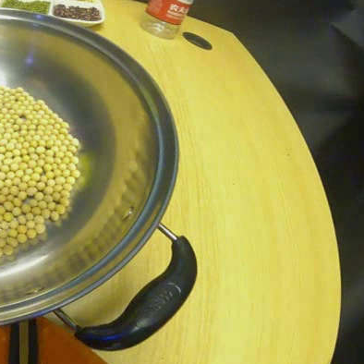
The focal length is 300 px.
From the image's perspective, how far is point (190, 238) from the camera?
24.6 centimetres

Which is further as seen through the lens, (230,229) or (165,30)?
(165,30)

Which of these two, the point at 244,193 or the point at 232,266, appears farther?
the point at 244,193

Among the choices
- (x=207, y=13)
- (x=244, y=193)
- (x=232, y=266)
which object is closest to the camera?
(x=232, y=266)

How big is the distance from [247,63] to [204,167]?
35.3cm

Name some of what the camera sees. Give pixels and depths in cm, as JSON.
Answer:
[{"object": "wooden table", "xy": [259, 229], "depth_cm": 29.6}]

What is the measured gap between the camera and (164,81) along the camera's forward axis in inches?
14.34

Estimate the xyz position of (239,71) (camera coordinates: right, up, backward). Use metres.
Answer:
(0.123, 0.207, -0.490)

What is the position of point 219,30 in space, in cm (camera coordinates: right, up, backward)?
(12.9, 35.7, -58.5)

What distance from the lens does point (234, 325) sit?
22.6 centimetres

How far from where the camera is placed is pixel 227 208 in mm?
288

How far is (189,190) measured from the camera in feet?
0.908

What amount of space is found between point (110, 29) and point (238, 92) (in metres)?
0.215

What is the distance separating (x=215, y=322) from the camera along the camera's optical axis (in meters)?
0.217

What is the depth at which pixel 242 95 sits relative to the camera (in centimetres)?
43.9

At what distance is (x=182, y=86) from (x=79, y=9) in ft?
0.682

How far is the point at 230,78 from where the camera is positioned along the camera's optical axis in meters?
0.456

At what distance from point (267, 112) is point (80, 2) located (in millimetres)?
346
